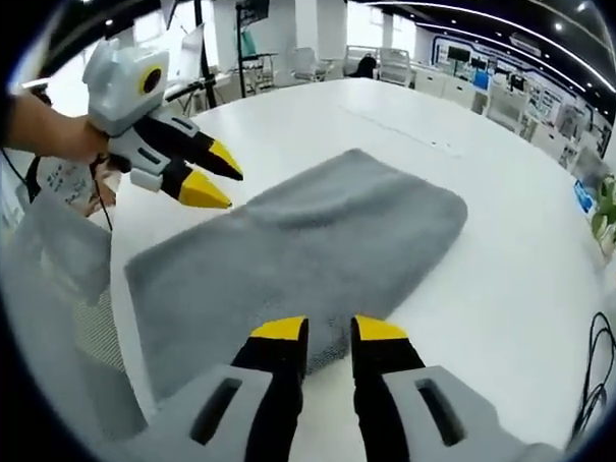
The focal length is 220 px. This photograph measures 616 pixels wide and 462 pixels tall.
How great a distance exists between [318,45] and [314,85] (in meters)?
3.807

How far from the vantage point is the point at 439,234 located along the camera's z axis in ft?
0.670

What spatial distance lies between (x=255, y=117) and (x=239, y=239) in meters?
0.416

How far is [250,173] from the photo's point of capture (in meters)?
0.311

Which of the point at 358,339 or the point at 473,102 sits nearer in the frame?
the point at 358,339

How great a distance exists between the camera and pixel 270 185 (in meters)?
0.286

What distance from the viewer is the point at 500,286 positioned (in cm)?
15.4

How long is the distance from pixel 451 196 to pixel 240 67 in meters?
2.061

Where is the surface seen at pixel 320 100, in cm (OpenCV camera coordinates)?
(3.2, -40.7, 58.3)

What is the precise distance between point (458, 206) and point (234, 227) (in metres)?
0.275

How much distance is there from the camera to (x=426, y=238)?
20.3cm

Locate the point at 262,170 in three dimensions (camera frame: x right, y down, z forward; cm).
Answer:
(-7.0, -9.1, 31.4)

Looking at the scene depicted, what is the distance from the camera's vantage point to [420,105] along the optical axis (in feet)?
1.866

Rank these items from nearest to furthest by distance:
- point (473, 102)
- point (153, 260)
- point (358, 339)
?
point (358, 339), point (153, 260), point (473, 102)

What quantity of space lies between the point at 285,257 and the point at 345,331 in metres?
0.089

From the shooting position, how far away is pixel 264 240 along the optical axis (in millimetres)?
222

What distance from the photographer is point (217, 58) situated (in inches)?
119.50

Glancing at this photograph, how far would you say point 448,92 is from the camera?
1701 mm

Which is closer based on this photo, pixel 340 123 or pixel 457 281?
pixel 457 281

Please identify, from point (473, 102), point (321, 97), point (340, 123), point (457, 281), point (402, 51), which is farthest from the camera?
point (402, 51)

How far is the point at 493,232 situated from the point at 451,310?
140mm

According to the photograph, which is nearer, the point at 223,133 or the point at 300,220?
the point at 300,220

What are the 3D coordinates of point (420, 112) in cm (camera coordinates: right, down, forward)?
(32.9, -35.3, 50.7)
